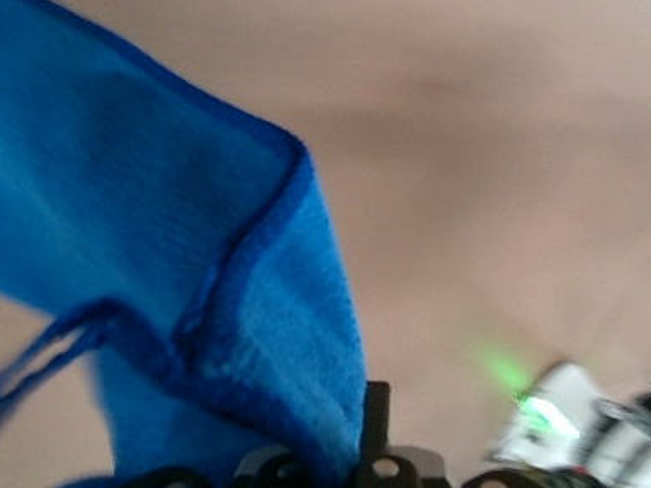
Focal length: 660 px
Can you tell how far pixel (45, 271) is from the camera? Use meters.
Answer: 0.220
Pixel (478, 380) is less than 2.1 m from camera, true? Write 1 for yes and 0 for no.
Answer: 1
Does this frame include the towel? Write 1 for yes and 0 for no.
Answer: 1
